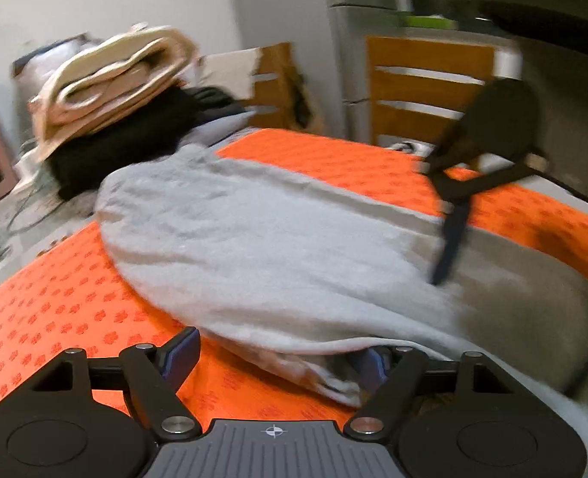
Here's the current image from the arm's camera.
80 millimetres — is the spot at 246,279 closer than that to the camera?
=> No
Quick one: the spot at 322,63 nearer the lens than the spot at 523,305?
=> No
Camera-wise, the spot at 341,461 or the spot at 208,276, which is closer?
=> The spot at 341,461
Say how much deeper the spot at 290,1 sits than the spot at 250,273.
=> 771 millimetres
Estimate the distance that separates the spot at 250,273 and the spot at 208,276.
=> 26 millimetres
